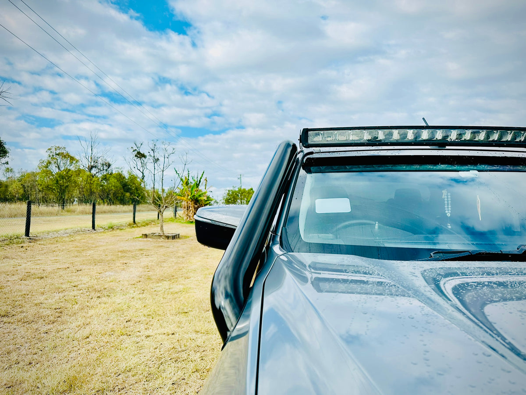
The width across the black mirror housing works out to 1 ft.
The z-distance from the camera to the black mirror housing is 6 ft.
